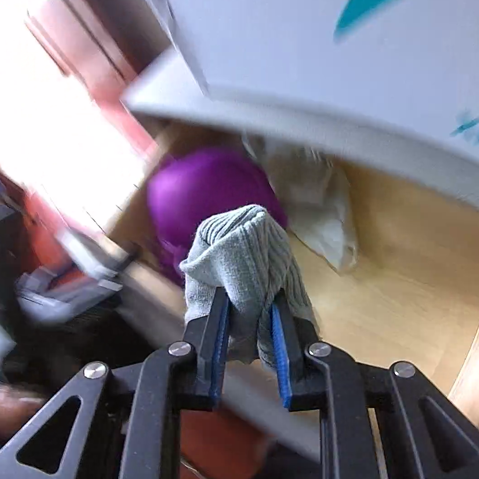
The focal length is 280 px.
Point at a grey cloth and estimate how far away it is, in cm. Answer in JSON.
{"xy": [242, 250], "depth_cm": 10.4}
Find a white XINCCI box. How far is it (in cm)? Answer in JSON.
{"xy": [406, 47], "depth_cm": 8.9}
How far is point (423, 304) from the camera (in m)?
0.235
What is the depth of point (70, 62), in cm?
124.8
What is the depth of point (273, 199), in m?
0.309
